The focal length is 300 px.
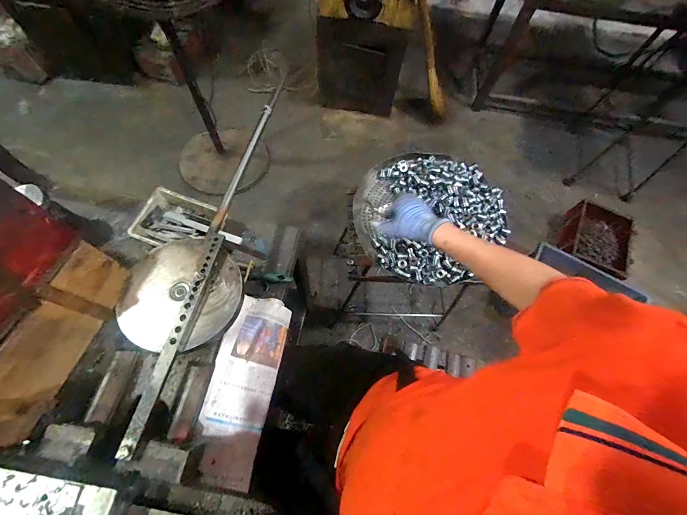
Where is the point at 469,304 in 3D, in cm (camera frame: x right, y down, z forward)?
(54.3, 20.2, 130.9)

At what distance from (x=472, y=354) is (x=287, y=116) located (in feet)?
6.058

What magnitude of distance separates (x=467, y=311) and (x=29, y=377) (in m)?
1.336

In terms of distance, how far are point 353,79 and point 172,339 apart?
184.1cm

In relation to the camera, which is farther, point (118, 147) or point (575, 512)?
point (118, 147)

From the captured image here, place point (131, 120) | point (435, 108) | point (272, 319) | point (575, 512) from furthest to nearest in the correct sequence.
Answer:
point (131, 120) → point (435, 108) → point (272, 319) → point (575, 512)

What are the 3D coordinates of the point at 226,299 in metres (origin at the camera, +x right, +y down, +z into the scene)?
(-0.191, 0.069, 0.495)

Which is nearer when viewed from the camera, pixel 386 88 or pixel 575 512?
pixel 575 512

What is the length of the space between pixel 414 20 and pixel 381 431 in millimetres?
1778

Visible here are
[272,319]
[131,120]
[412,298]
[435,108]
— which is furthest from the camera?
[131,120]

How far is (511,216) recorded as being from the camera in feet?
5.517

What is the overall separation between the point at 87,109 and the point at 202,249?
7.018 ft

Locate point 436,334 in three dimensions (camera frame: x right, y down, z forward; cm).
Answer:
(42.1, 34.6, 137.0)

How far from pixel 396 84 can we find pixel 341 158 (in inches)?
23.09

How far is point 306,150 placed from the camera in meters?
2.200

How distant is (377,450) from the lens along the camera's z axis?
14.23 inches

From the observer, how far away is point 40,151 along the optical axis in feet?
5.969

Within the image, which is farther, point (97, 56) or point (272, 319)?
point (97, 56)

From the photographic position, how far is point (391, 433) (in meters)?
0.351

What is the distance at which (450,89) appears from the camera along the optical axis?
2184 millimetres

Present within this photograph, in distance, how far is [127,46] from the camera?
1.836m

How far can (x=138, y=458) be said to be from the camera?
402 millimetres

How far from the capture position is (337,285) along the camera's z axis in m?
1.411
